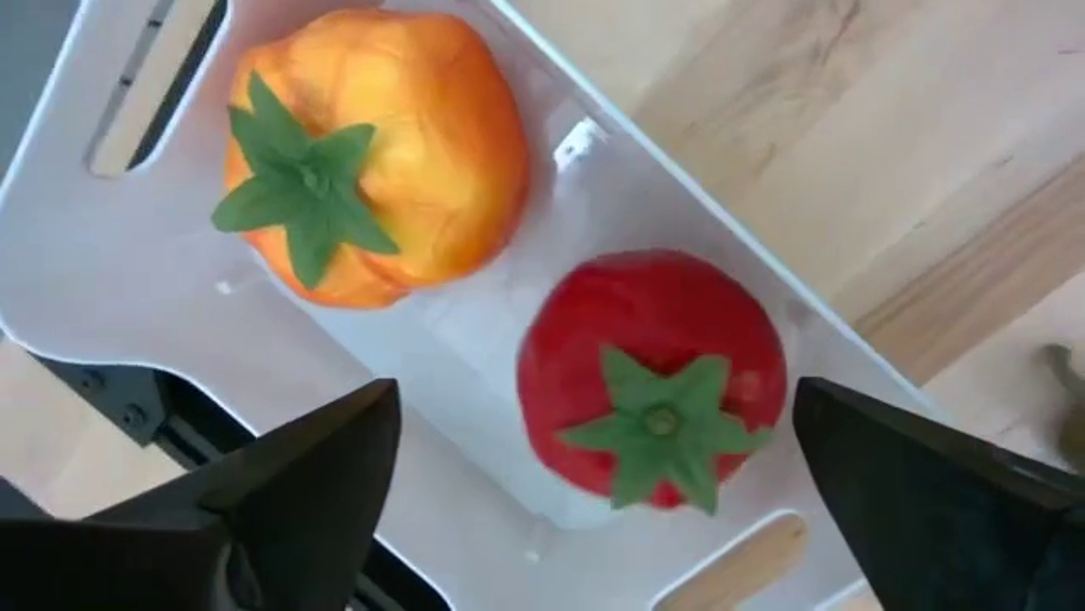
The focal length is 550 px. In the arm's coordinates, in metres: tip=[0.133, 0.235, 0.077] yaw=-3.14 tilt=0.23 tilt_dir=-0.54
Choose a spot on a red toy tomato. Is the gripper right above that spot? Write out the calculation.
Red toy tomato: pixel (653, 370)
Where the gripper would land: (605, 382)
Offset right in the image ≈ 0.010 m
Offset up in the image ≈ 0.003 m
Image right, in the arm's axes = (cos(yaw), sin(yaw)) = (cos(-3.14), sin(-3.14)) = (-1.000, -0.002)
Image up, in the arm's axes = (-sin(yaw), cos(yaw)) = (0.002, -1.000)
Move = offset right × image right + offset up × image up = 0.010 × (-1.000, -0.002) + 0.003 × (0.002, -1.000) = (-0.010, -0.003) m
Target = tip + move = (0.133, 0.235) + (-0.010, -0.003) = (0.123, 0.232) m
Length of the move = √((-0.010)² + (-0.003)²) = 0.010 m
Lined up (within 0.02 m)? 0.010 < 0.02, so yes
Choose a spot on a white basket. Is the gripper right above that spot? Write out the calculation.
White basket: pixel (133, 289)
Where the gripper would land: (605, 382)
Offset right in the image ≈ -0.135 m
Offset up in the image ≈ 0.015 m
Image right, in the arm's axes = (cos(yaw), sin(yaw)) = (cos(-3.14), sin(-3.14)) = (-1.000, -0.002)
Image up, in the arm's axes = (-sin(yaw), cos(yaw)) = (0.002, -1.000)
Move = offset right × image right + offset up × image up = -0.135 × (-1.000, -0.002) + 0.015 × (0.002, -1.000) = (0.135, -0.015) m
Target = tip + move = (0.133, 0.235) + (0.135, -0.015) = (0.268, 0.220) m
Length of the move = √(0.135² + (-0.015)²) = 0.136 m
Lined up (within 0.02 m)? 0.136 ≥ 0.02, so no
